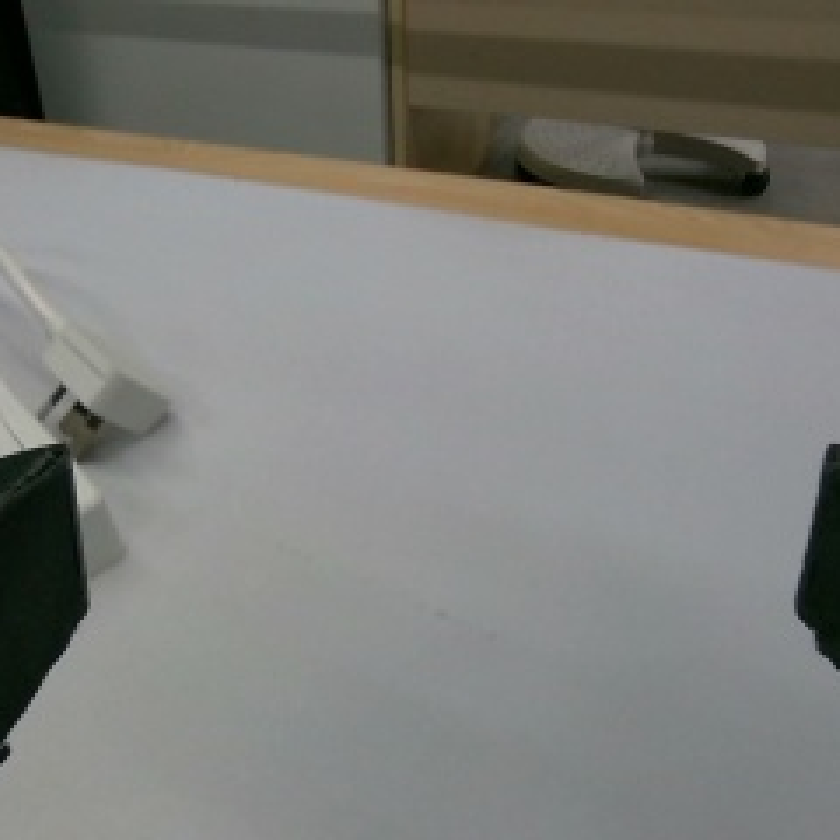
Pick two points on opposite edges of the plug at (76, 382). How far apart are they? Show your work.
Actual size ≈ 3.6 cm
Edge pixels: (46, 352), (122, 429)
Apparent size = √((122 - 46)² + (429 - 352)²) = 108 px
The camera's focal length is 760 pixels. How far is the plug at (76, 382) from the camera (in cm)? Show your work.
Depth = focal length × actual size / apparent size = 760 × 3.6 / 108 = 25.3 cm
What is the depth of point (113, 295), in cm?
34.6
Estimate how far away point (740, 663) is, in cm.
18.7
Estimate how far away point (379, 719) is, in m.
0.181
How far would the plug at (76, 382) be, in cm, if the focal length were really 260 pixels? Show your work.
Depth = focal length × actual size / apparent size = 260 × 3.6 / 108 = 8.7 cm
